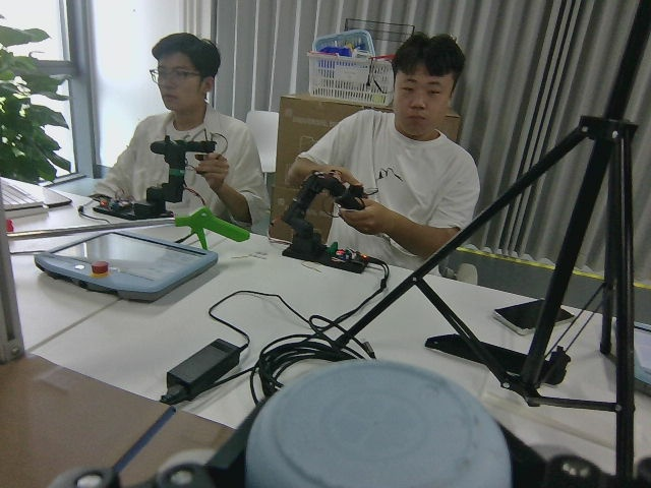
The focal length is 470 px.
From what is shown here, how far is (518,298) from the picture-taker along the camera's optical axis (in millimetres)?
1027

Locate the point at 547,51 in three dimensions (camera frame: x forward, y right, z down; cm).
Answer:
(278.9, 130.1, -114.0)

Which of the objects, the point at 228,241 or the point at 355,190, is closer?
the point at 228,241

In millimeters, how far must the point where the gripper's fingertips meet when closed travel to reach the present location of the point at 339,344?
615

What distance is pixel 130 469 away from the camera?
44.0 centimetres

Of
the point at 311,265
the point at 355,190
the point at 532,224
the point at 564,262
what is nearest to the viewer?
the point at 564,262

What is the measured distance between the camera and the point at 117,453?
455 mm

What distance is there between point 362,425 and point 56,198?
1419 mm

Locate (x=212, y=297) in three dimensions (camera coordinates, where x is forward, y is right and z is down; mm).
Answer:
(903, -220, 102)

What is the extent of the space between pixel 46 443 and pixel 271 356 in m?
0.326

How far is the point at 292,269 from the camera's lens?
1050mm

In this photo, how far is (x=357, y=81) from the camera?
247.8 centimetres

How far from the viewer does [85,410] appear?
19.72 inches

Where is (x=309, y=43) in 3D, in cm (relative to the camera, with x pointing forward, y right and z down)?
(323.9, -12.3, -137.6)

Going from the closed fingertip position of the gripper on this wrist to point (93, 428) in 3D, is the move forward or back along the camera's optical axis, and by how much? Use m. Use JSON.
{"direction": "forward", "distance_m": 0.320}

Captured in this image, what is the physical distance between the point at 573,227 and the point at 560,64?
8.744 feet

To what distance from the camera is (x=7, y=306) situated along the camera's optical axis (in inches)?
21.09

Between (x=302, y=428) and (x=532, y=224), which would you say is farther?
(x=532, y=224)

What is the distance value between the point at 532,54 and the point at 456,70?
196.7 cm

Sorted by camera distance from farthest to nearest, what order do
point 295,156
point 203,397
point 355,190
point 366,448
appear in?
point 295,156, point 355,190, point 203,397, point 366,448

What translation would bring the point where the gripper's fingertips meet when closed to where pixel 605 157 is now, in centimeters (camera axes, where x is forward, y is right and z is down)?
(37.4, 30.3, -15.6)

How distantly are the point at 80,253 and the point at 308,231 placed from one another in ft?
1.581

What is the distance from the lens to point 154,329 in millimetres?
783

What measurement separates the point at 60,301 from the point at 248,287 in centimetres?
33.6

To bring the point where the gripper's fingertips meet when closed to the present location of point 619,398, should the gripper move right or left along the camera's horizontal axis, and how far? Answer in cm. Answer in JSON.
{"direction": "right", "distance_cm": 27.6}

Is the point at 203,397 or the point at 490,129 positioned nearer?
the point at 203,397

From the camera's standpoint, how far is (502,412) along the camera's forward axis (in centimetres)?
67.5
